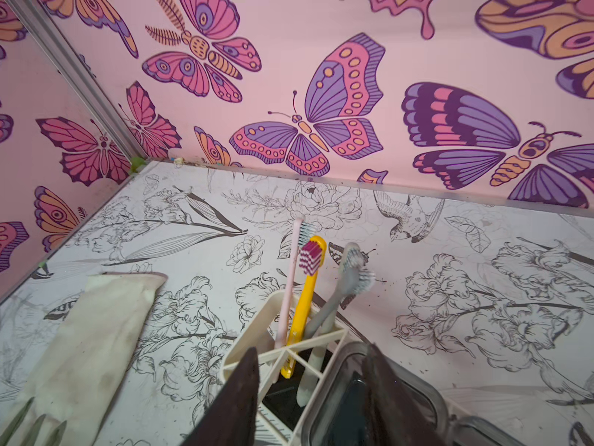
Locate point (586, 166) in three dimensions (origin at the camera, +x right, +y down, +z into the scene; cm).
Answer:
(39.3, -7.1, 31.7)

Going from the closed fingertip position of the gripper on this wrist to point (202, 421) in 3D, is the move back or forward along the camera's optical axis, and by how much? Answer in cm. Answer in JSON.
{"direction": "back", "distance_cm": 3.1}

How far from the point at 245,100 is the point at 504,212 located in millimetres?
447

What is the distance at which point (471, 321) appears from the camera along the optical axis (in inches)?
10.92

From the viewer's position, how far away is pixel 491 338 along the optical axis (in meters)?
0.264

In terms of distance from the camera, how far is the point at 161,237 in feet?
1.478

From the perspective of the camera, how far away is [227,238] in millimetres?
422

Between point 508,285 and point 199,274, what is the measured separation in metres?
0.415

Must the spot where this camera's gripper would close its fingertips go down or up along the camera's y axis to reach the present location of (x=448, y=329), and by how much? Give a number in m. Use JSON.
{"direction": "down", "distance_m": 0.064}

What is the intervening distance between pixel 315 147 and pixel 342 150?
0.051 metres

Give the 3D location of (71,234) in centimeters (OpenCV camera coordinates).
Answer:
(-45.0, 2.1, 52.8)

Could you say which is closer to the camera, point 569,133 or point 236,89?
point 569,133

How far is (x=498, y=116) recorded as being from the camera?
317 mm

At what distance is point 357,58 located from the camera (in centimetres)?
33.2

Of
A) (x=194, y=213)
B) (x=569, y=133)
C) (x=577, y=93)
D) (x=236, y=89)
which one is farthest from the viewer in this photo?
(x=194, y=213)

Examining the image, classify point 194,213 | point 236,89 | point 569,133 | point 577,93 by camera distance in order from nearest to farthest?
point 577,93 → point 569,133 → point 236,89 → point 194,213

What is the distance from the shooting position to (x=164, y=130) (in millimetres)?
575

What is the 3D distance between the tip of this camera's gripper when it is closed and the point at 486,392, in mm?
253

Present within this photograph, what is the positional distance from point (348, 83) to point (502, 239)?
11.73 inches

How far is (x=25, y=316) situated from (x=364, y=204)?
0.542 m

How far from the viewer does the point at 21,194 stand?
1.608 ft

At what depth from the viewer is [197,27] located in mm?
382

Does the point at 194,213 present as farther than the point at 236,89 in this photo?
Yes

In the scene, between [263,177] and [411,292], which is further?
[263,177]

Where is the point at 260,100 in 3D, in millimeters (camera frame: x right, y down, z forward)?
(-62, -197, 431)

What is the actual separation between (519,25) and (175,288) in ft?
1.710

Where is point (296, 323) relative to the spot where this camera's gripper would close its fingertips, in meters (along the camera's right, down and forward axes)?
(-0.006, 0.025, 0.104)
